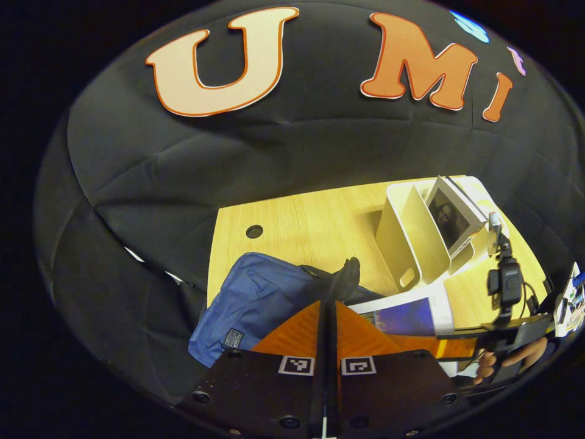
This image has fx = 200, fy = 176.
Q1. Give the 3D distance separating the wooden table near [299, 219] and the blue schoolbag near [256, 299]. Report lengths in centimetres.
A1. 35.1 cm.

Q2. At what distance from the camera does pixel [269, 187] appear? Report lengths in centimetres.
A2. 66.3 cm.

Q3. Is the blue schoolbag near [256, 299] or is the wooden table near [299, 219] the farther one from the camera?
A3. The wooden table.

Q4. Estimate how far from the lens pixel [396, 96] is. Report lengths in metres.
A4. 0.351 m.

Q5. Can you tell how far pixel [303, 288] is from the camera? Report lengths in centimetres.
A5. 36.2 cm.

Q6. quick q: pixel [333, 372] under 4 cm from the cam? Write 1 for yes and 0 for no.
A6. 0

